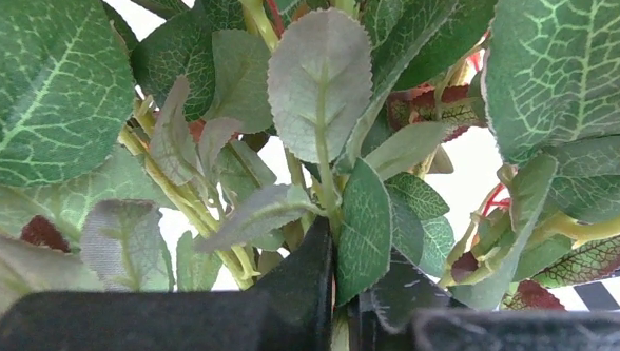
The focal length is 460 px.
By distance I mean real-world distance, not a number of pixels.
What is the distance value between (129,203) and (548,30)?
0.07 m

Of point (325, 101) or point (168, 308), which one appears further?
point (325, 101)

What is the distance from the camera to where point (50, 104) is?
7.4cm

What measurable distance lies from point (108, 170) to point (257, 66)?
71mm

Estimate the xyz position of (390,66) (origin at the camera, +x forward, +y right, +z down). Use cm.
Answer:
(10.3, 1.9, -2.5)

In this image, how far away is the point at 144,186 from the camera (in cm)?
9.4

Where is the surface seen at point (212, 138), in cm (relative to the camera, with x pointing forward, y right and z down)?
(15.1, -3.1, -1.2)

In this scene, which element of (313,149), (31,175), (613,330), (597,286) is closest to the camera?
(613,330)

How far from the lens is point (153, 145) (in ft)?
0.43

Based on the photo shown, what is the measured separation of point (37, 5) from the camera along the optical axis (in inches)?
2.84

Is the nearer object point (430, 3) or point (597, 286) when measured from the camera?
point (430, 3)

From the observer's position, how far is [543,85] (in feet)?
0.24

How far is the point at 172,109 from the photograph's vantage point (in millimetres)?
129

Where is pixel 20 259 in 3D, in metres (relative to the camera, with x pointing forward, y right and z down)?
(0.069, -0.041, 0.012)

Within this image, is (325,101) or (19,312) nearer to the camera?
(19,312)

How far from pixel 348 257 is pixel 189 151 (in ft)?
0.21

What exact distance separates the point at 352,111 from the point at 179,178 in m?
0.07

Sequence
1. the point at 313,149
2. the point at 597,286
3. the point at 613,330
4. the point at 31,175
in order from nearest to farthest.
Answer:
the point at 613,330 < the point at 31,175 < the point at 313,149 < the point at 597,286

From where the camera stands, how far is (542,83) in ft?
0.24

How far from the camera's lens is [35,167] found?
2.97 inches

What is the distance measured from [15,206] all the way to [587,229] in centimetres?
12.2

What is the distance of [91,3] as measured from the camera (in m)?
0.08
